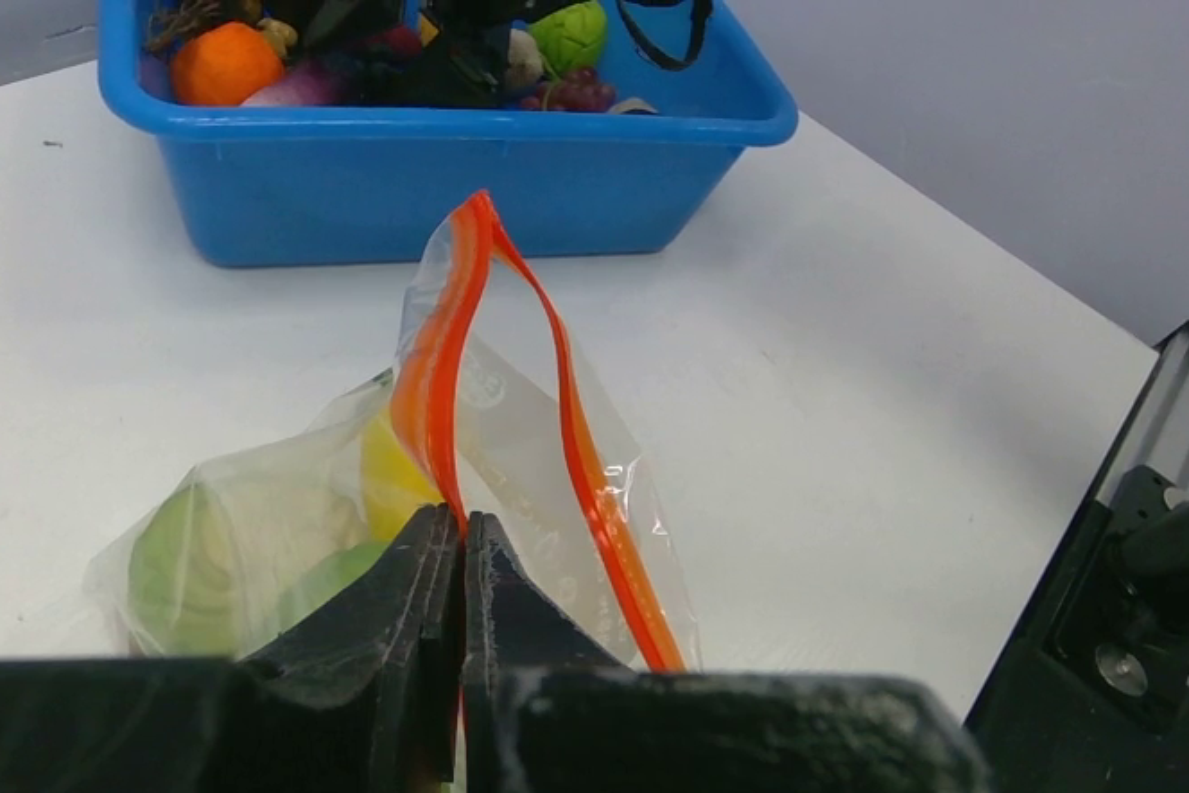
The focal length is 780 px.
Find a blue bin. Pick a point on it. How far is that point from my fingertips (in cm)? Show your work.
Where the fingertips would meet: pixel (464, 526), depth ≈ 14.9 cm
Blue bin: pixel (307, 183), depth ≈ 41.5 cm
Ahead = object depth − fingertip depth = 41.5 − 14.9 = 26.6 cm
Right of the fingertips ≈ -9.3 cm
Down from the fingertips ≈ -15.3 cm
Total distance = √(ahead² + right² + down²) = √(26.6² + (-9.3)² + (-15.3)²) = 32.1 cm
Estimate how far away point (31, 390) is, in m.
0.400
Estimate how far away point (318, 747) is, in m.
0.046
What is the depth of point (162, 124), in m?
0.352
